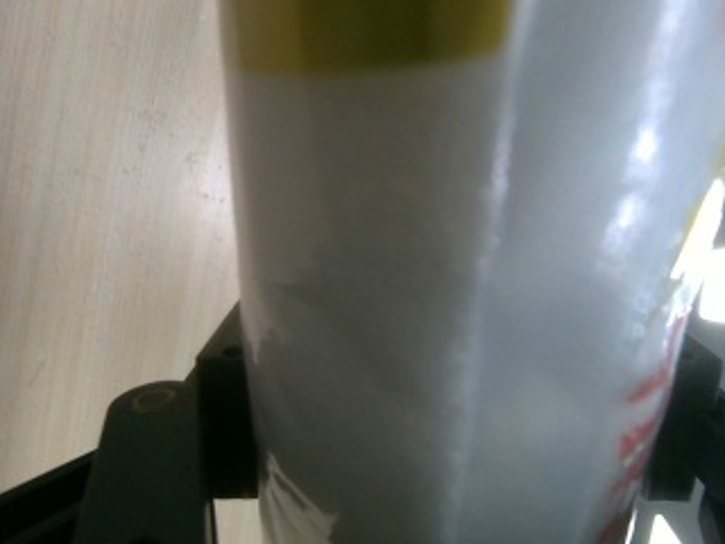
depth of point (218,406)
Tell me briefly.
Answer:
Close to 8 centimeters.
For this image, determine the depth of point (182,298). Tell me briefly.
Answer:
The depth is 24 centimeters.
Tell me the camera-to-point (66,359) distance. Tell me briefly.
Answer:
Somewhere near 18 centimeters.
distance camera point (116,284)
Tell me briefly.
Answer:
Around 20 centimeters.
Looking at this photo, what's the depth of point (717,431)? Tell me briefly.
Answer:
It's about 7 centimeters away.
